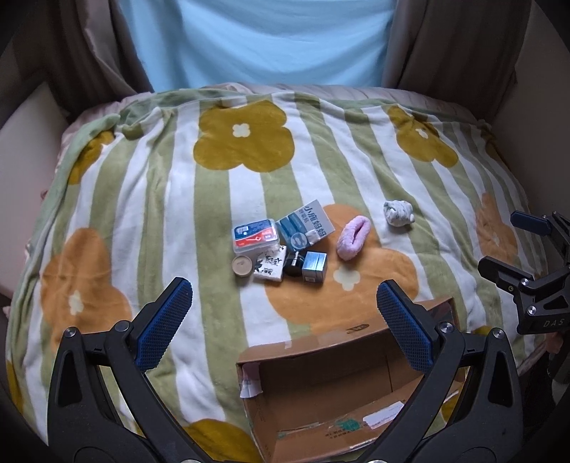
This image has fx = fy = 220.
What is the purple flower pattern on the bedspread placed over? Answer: The flowers are not purple; they are mustard yellow and orange, over stripes.
Say the depth of the striped blanket seen at (178, 199). Measure in meters. Answer: 0.404 metres
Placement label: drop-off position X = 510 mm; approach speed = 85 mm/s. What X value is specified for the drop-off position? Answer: The drop-off position is specified as X = 510 mm.
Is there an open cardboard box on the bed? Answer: Yes, there is.
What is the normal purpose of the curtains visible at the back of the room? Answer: Curtains are normally used to block light and provide privacy at a window.
What depth would a depth sensor at the camera report for the spot at (446, 202)? Measure in meters. Answer: 0.457 metres
